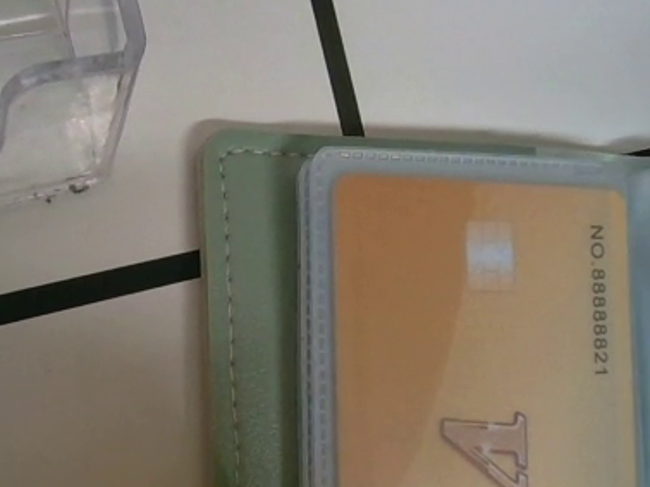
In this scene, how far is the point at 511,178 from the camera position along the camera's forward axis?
11.4 centimetres

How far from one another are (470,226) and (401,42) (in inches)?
1.33

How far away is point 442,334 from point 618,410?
0.04 m

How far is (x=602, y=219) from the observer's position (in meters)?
0.12

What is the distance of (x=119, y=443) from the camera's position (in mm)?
89

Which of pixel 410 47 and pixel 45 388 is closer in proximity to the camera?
pixel 45 388

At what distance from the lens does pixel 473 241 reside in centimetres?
10.8

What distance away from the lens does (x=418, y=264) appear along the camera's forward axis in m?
0.10

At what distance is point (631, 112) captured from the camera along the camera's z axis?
5.52 inches

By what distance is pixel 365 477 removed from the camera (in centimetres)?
9.5

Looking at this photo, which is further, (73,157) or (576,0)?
(576,0)

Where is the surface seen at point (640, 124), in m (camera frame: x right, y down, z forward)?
(0.060, -0.023, 0.141)

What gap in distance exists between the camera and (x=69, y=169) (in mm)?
91

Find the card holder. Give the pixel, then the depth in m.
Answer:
[250, 322], 0.098 m

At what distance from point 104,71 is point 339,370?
5.4cm

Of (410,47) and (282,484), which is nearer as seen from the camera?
(282,484)

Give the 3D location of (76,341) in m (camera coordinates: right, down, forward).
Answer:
(-0.034, 0.013, 0.088)

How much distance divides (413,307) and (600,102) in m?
0.06
